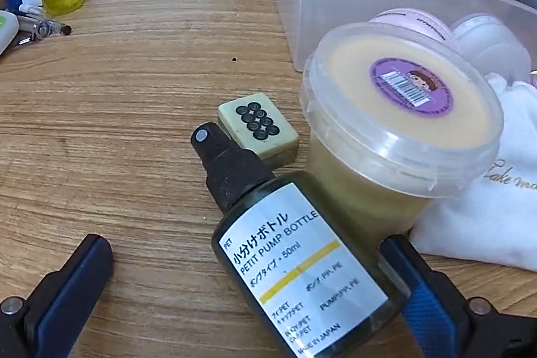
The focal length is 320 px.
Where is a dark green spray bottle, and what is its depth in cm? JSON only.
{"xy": [302, 264], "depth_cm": 7.4}
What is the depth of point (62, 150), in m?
0.145
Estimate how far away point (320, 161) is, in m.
0.093
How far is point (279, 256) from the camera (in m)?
0.077
